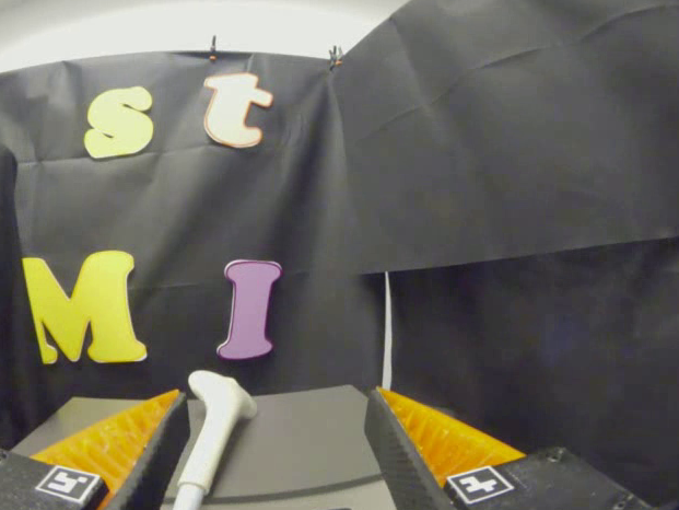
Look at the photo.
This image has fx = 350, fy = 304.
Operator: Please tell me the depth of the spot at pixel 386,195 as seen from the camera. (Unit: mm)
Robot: 791mm.
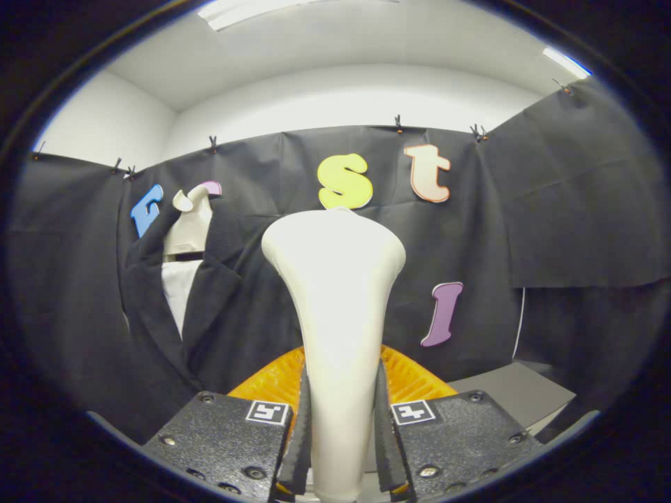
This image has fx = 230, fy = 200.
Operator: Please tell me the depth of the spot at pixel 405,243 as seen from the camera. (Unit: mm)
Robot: 763mm.
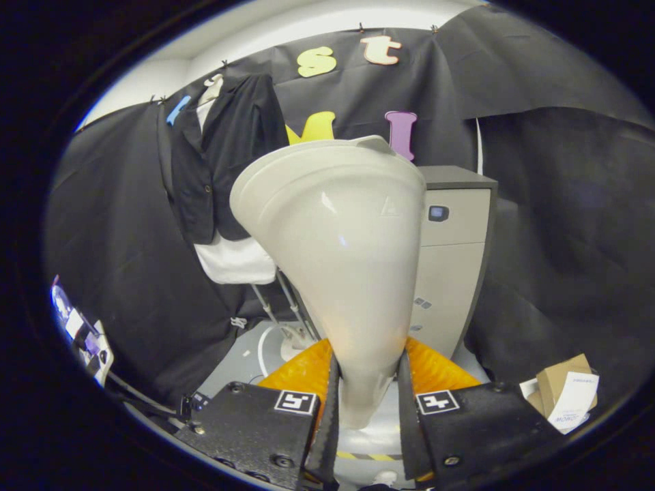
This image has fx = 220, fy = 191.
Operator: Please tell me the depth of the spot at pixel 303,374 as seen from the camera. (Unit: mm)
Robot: 91mm.
